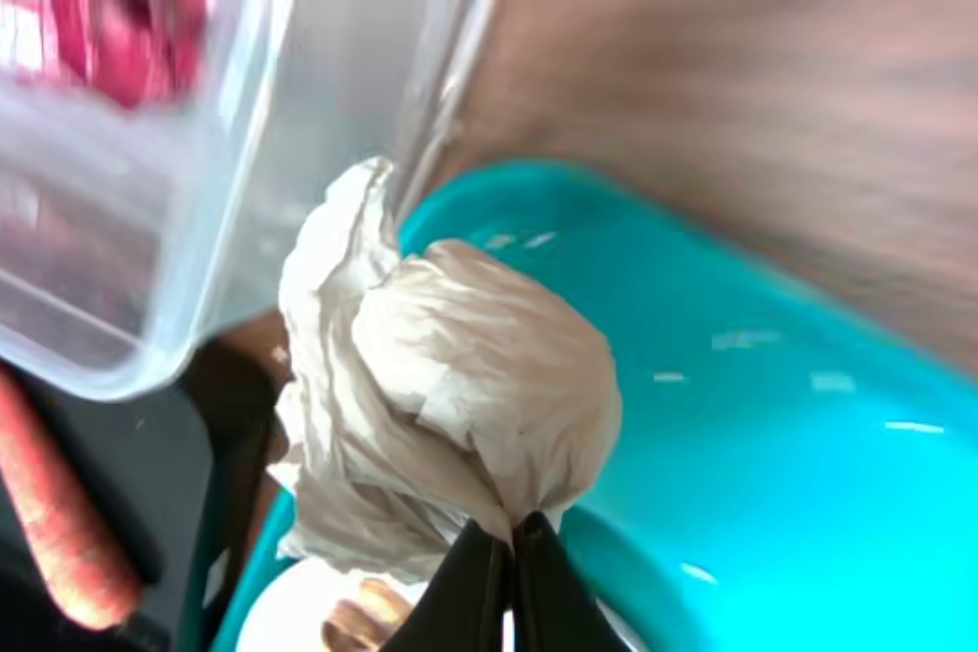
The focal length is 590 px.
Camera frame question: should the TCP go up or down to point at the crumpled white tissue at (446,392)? Up
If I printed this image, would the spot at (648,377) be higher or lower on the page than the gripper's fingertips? Higher
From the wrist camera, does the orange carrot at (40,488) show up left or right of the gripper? Left
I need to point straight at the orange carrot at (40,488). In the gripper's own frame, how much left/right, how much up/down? 198 millimetres to the left, then 97 millimetres down
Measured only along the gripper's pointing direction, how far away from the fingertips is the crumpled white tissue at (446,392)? ~10 millimetres
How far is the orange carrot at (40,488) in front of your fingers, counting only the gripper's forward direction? ~120 millimetres
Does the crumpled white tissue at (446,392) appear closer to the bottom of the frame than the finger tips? No
